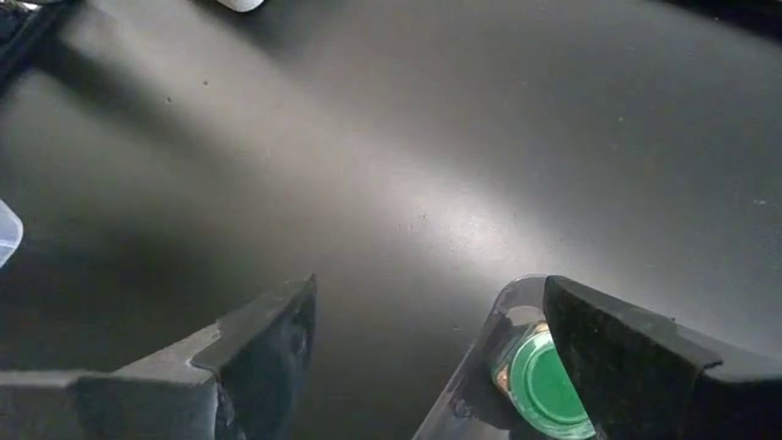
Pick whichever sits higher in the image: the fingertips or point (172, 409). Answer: the fingertips
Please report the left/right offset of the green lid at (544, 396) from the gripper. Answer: right 52 mm
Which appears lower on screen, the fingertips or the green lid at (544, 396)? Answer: the green lid at (544, 396)
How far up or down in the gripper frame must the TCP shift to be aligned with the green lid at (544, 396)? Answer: down 72 mm
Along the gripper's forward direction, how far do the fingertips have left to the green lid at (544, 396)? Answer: 34 mm
